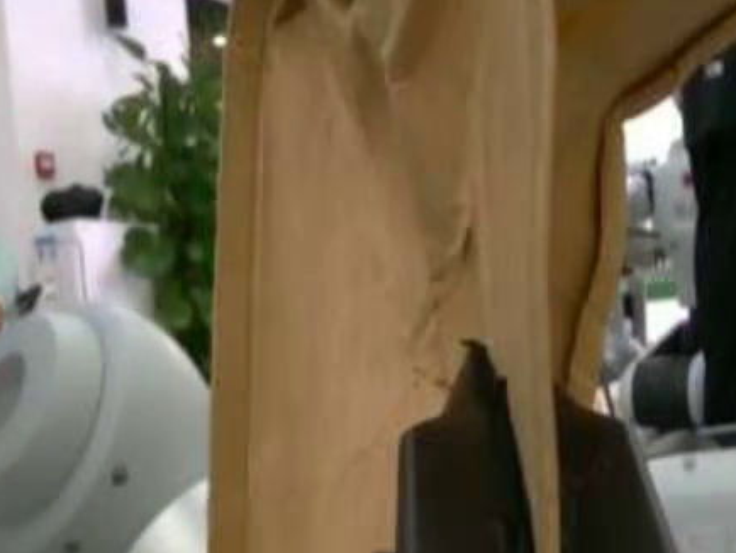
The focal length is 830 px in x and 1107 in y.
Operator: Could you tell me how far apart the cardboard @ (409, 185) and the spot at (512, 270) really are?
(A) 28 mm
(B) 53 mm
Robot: B
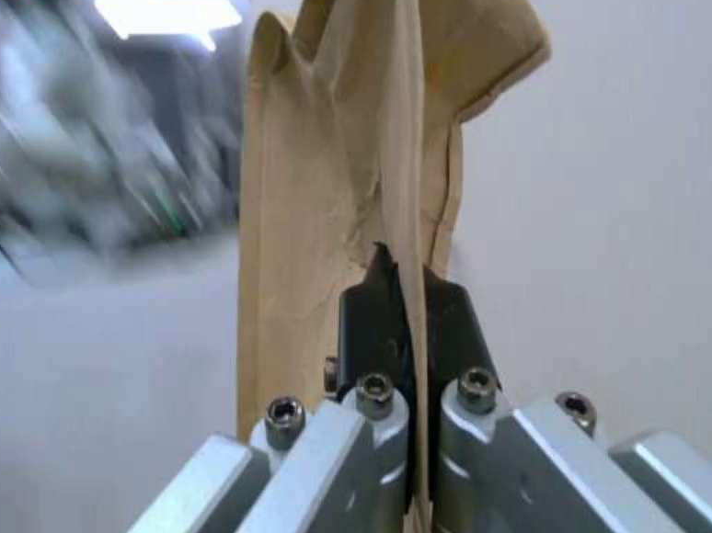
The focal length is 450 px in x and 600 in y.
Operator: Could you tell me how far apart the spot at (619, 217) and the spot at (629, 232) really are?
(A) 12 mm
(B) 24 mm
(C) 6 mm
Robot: B
